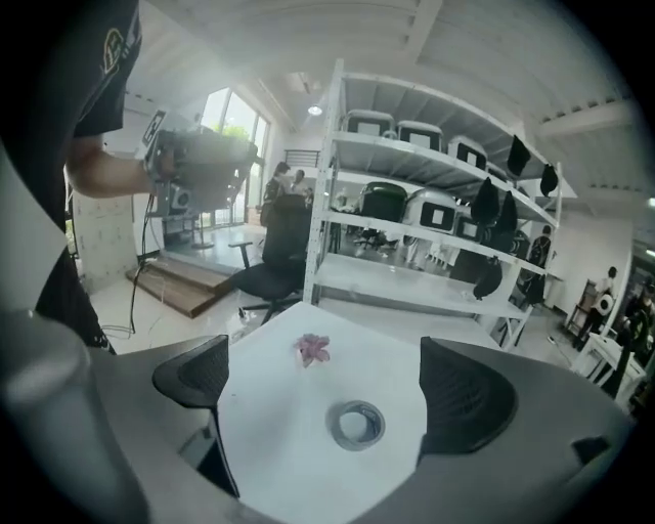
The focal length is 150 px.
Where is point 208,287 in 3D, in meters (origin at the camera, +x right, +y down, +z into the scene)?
(-1.144, 0.222, 1.262)

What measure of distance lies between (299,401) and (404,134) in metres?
1.208

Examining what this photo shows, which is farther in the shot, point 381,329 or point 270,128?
point 270,128

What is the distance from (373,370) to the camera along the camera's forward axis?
14.04 inches

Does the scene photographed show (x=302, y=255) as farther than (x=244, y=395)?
Yes

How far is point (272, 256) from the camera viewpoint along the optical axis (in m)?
1.368

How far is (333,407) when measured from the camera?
0.858ft

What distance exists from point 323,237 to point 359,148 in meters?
0.767

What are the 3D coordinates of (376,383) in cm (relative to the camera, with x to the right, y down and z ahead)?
(12.1, 29.9, 32.3)

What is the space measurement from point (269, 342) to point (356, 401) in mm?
278

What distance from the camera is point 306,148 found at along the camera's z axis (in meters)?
5.001

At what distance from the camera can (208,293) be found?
4.232 feet

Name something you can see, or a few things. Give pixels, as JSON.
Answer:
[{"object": "tape", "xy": [356, 424]}]

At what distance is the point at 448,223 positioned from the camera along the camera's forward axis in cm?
79.1

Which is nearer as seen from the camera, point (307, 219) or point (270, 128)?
point (307, 219)

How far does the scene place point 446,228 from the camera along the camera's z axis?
0.802 m

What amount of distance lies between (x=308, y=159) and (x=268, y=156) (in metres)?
1.558

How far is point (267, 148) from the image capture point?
4885 mm
